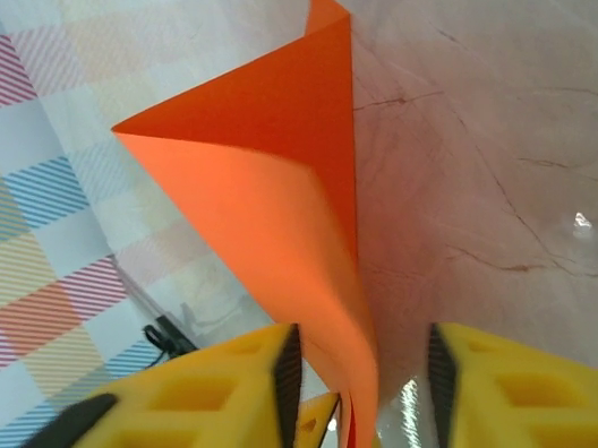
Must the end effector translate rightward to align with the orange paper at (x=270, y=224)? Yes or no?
No.
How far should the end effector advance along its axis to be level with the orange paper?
Roughly 57 millimetres ahead of the tips.
